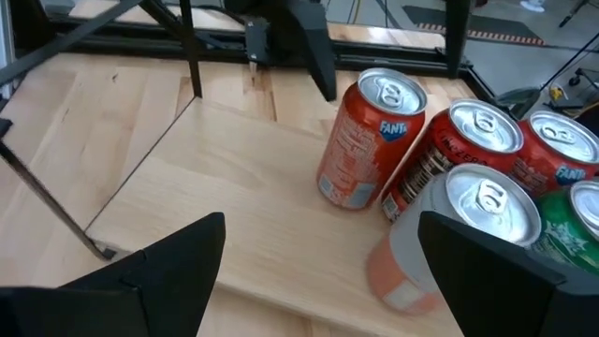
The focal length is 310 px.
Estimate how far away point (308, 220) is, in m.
0.293
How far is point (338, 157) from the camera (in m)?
0.253
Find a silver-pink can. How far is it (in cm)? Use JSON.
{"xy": [412, 248], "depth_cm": 19.9}
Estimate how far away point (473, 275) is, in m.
0.079
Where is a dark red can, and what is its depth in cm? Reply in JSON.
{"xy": [460, 153], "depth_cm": 21.5}
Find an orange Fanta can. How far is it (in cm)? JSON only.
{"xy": [368, 141], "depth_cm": 23.2}
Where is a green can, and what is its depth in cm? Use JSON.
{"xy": [583, 225], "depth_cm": 17.3}
